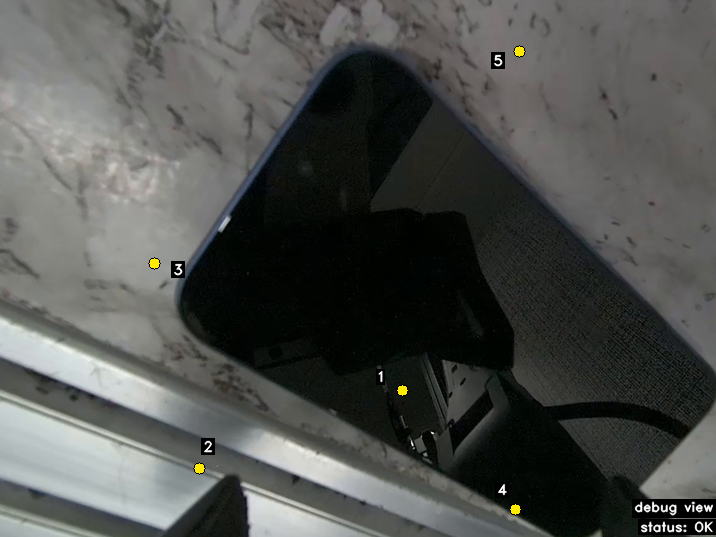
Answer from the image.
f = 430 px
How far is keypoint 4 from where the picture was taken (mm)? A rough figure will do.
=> It's 137 mm away.
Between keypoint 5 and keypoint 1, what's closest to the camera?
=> Keypoint 5.
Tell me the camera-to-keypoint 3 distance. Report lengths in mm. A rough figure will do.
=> About 107 mm from the camera.
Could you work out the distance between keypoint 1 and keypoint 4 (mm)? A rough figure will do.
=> Around 61 mm.
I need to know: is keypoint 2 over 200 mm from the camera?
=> no
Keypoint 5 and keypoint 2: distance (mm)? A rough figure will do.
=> It comes to 128 mm.
